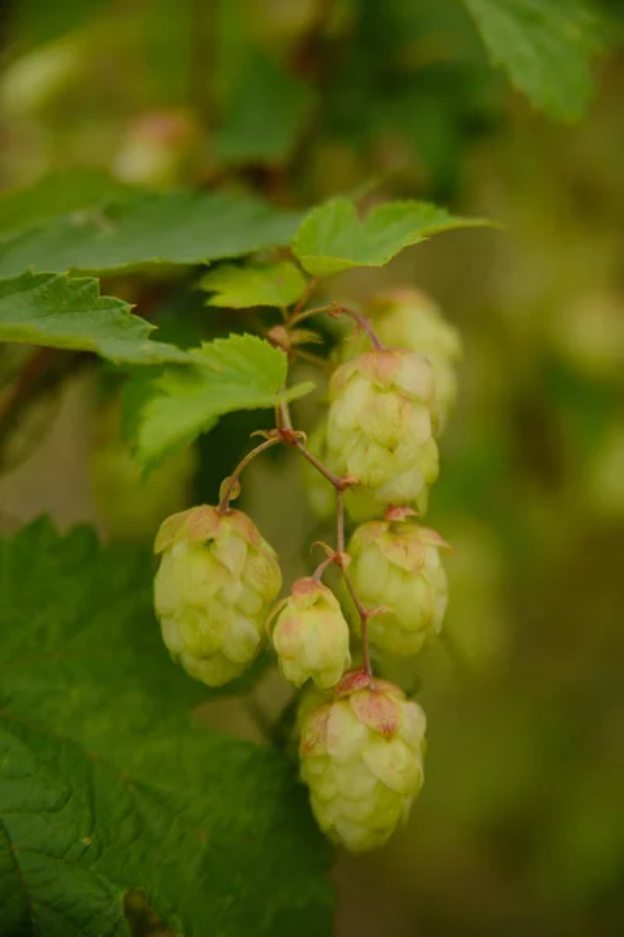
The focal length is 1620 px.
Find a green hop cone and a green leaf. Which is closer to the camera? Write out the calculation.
Green hop cone: at (362, 761), depth ≈ 30.6 cm
Green leaf: at (367, 235), depth ≈ 33.9 cm
Compare the depths: 30.6 < 33.9
Answer: green hop cone
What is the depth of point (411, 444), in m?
0.307
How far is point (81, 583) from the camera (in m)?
0.355
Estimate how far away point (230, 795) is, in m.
0.340
